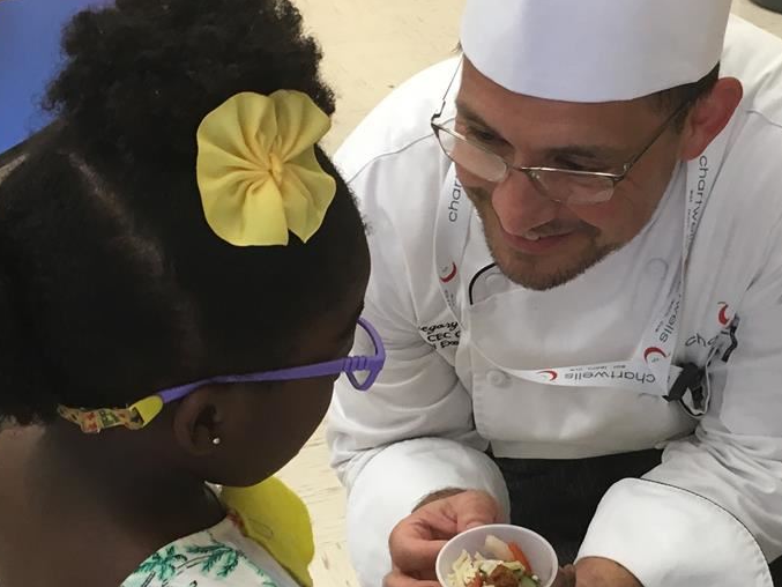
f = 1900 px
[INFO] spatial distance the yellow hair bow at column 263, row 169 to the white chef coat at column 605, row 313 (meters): 0.4
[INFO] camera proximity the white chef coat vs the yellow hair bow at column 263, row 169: yellow hair bow
